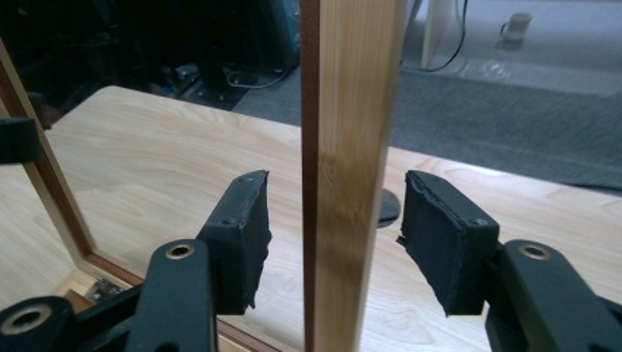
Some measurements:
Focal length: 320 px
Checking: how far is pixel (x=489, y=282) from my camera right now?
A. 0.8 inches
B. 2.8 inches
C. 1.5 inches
B.
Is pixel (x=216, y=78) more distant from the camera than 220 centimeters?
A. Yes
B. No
B.
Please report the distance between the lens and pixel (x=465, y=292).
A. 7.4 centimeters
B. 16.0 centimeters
A.
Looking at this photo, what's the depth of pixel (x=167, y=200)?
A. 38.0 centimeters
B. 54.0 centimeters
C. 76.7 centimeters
A.
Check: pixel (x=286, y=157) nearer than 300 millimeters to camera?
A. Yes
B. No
B.
